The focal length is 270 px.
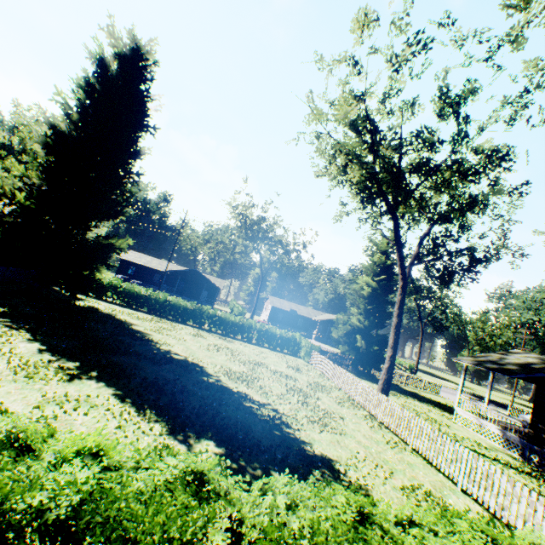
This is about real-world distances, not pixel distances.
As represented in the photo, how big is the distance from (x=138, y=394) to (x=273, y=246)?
46506mm

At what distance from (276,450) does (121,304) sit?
77.2 ft

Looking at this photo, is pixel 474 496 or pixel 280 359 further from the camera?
pixel 280 359

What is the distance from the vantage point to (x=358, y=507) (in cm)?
416

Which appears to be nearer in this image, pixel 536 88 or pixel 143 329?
pixel 536 88

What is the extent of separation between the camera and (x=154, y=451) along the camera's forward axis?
368cm

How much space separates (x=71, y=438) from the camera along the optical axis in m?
3.42

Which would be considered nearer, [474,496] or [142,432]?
[142,432]

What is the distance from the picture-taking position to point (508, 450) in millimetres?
17109

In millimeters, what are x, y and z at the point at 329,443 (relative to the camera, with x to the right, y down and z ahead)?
(2059, 6207, 9906)

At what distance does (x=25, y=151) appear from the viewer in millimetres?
39031

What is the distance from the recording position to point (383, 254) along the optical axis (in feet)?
105

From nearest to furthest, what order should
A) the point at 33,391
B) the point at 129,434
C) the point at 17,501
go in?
the point at 17,501, the point at 129,434, the point at 33,391

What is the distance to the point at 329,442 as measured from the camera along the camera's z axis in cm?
998

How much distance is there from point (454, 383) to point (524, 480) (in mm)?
59704

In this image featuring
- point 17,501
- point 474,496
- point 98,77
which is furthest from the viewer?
point 98,77

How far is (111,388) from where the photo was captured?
29.1 ft

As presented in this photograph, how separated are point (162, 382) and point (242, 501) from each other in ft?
27.2

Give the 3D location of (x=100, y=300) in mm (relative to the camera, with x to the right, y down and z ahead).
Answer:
(-15830, 2541, 25016)

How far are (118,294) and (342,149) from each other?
2324cm

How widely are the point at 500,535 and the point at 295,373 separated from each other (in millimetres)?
16148

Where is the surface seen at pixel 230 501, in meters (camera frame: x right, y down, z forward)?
(-0.50, 2.73, 3.25)

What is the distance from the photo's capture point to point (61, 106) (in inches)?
698
